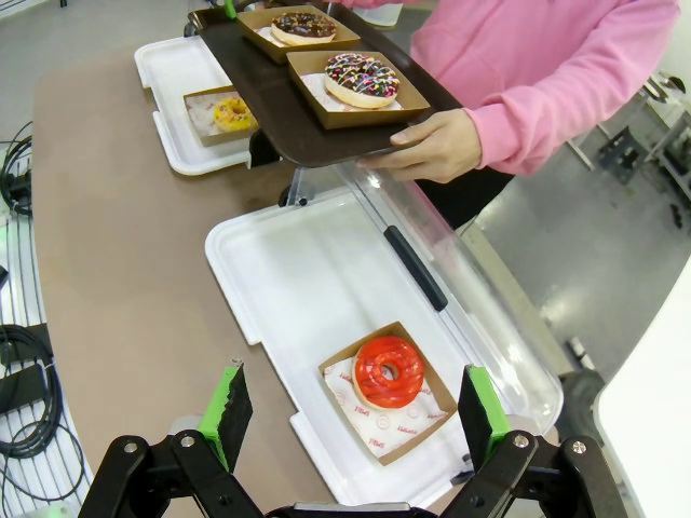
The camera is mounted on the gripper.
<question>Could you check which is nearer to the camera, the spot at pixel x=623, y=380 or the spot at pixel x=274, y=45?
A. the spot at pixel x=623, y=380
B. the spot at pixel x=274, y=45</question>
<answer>B</answer>
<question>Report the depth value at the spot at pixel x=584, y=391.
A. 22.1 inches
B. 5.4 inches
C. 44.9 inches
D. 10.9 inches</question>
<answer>C</answer>
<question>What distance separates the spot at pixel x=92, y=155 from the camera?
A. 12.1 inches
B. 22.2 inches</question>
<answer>B</answer>
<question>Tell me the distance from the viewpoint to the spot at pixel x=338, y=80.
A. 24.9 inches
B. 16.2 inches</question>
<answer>B</answer>
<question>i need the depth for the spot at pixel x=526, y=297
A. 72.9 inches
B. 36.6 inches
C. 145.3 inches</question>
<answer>A</answer>
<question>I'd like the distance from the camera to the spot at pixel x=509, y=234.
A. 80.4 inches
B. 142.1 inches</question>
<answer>A</answer>
